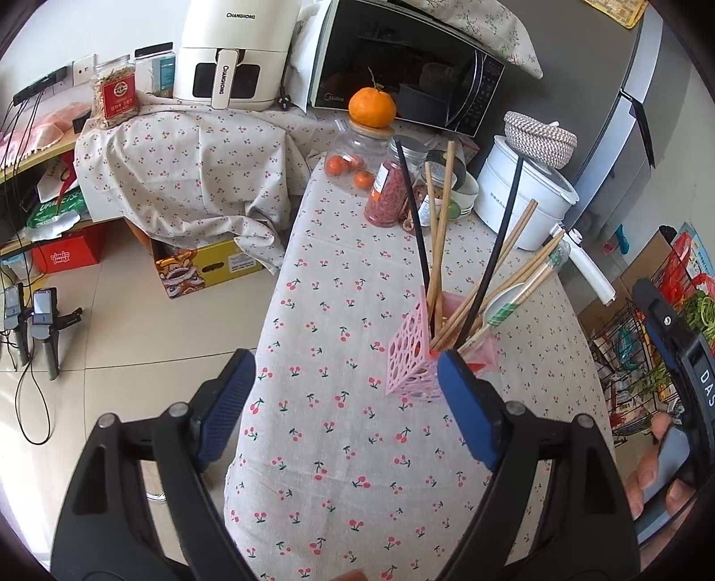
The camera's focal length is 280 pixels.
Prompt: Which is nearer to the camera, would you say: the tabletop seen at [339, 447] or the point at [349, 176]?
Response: the tabletop seen at [339, 447]

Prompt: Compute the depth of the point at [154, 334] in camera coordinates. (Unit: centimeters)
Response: 53.1 cm

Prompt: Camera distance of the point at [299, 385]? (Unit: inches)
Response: 10.1 in

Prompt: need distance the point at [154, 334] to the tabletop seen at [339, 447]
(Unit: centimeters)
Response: 54.4 cm

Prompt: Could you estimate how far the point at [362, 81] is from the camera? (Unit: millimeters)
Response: 427 mm

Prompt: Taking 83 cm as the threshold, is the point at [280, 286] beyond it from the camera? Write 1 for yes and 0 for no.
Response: 0

